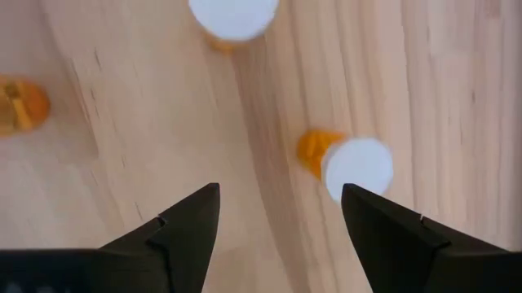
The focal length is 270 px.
The forward offset of the white cap located at (357, 162) from the gripper's fingertips along the gripper's axis is 5.4cm.
Centering the tool tip on the white cap located at (357, 162) calls for a sideways translation of 5.0cm right.
The left-right offset of the bottle located at (24, 102) with respect to the end effector is 15.4cm left.
Moving straight along its axis, the tool tip reaches the level of the bottle located at (24, 102) after 6.4cm.
